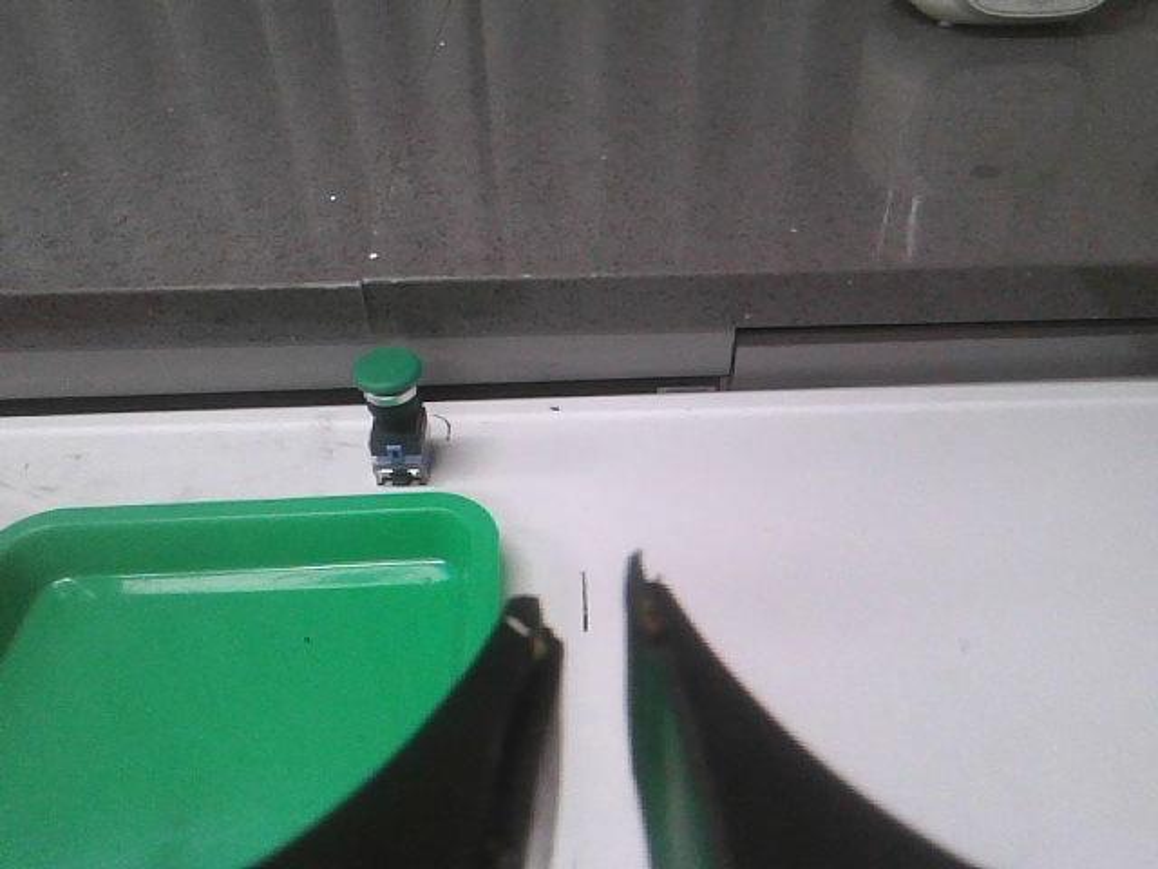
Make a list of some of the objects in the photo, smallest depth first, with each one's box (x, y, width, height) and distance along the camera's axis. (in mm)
green tray: [0, 492, 501, 377], 415 mm
white object: [0, 382, 1158, 487], 452 mm

